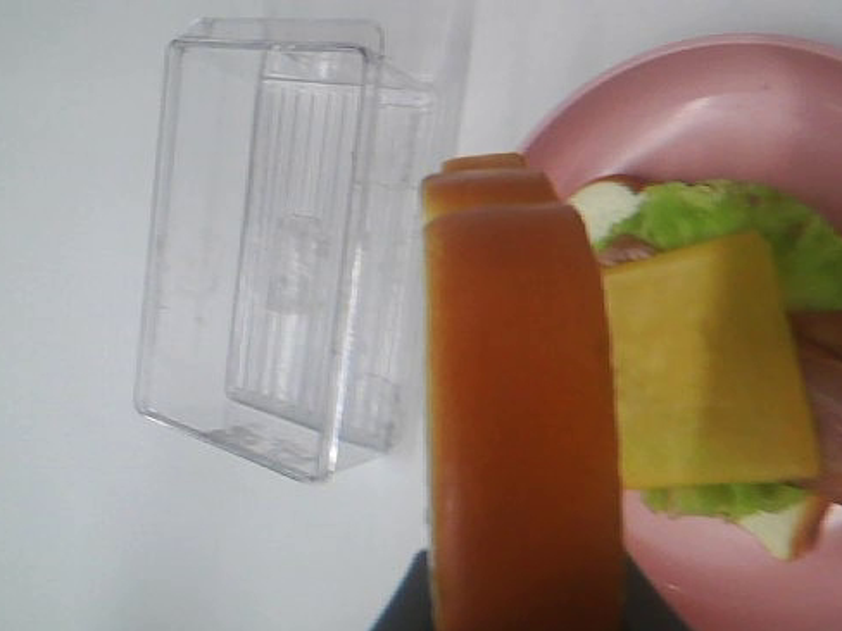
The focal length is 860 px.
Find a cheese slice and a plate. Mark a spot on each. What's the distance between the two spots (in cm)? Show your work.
Cheese slice: at (706, 374), depth ≈ 28.0 cm
Plate: at (799, 116), depth ≈ 29.2 cm
Gap in the image plane ≈ 9.3 cm
Depth gap = 29.2 − 28.0 = 1.2 cm
Total distance = √(gap in the image plane² + depth gap²) = √(9.3² + 1.2²) = 9.4 cm
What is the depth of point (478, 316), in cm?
8.4
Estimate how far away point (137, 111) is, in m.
0.504
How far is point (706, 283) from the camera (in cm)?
28.0
